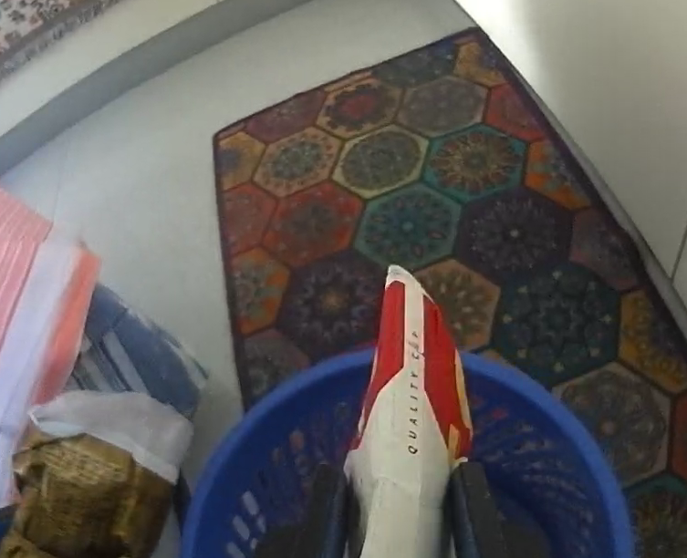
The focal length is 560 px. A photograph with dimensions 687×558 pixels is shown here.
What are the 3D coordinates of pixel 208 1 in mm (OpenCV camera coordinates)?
(-261, -527, 950)

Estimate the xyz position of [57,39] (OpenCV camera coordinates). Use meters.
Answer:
(-0.542, -0.459, 0.890)

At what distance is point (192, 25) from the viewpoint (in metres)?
0.986

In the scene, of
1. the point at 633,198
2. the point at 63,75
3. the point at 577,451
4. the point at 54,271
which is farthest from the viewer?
the point at 63,75

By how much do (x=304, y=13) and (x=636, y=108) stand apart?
798 mm

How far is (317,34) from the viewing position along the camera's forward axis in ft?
3.136

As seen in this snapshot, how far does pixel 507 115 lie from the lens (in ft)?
2.363

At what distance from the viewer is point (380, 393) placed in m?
0.113

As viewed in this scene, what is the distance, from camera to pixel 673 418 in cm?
45.4

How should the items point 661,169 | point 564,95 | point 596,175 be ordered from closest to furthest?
point 661,169 < point 564,95 < point 596,175

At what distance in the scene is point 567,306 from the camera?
55.6cm

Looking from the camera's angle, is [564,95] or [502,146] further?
[502,146]

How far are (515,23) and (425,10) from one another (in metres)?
0.394

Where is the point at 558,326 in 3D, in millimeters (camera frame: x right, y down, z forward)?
(222, 47, 548)

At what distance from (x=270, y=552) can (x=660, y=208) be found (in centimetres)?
43.5

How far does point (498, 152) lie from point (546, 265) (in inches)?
7.14

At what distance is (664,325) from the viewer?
0.506 m

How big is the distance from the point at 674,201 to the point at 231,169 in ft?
2.056

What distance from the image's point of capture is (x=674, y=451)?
439 mm

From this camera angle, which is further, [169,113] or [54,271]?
[169,113]

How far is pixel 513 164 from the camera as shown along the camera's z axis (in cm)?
67.3

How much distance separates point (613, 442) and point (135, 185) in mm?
800
